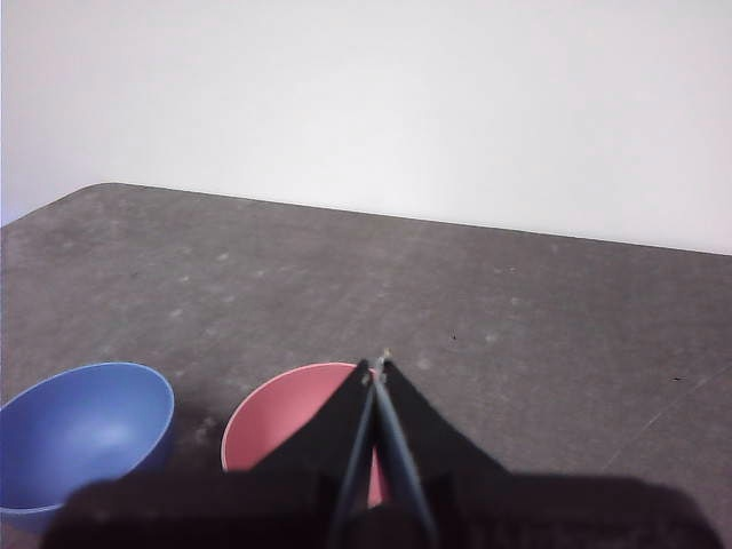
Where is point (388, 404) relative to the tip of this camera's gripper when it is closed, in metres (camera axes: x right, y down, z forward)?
(0.003, 0.001, -0.030)

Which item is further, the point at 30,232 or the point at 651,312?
the point at 30,232

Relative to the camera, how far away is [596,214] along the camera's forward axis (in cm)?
75.2

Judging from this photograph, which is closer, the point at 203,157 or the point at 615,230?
the point at 615,230

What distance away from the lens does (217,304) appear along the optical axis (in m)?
0.650

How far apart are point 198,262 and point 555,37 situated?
56.0cm

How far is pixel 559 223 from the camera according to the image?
775 millimetres

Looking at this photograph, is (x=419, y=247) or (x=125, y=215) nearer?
(x=419, y=247)

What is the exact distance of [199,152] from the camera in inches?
35.86

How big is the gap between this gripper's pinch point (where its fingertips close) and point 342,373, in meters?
0.316

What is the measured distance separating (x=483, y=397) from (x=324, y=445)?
0.443 meters

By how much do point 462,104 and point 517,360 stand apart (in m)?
0.378

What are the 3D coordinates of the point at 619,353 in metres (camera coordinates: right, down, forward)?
(0.260, 0.086, 0.552)

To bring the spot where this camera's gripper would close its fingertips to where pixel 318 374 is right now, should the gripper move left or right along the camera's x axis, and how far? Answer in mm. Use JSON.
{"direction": "left", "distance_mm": 49}

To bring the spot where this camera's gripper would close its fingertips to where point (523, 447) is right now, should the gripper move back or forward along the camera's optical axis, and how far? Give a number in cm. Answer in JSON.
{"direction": "forward", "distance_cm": 32.0}

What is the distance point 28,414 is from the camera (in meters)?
0.429

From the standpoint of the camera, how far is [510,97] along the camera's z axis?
0.703 meters

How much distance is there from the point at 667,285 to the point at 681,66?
266 millimetres

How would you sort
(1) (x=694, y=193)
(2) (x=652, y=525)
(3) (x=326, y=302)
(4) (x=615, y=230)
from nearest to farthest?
(2) (x=652, y=525), (3) (x=326, y=302), (1) (x=694, y=193), (4) (x=615, y=230)

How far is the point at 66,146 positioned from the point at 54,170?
7.6 centimetres

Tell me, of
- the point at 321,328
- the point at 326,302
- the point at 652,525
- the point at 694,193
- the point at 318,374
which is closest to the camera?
the point at 652,525

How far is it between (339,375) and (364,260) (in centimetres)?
31.0

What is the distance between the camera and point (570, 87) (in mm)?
673

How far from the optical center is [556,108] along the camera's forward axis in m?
0.691

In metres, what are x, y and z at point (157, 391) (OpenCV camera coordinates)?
(-0.182, 0.099, 0.433)

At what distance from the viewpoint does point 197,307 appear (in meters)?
0.646

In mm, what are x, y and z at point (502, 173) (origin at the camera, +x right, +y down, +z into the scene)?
(189, -148, 763)
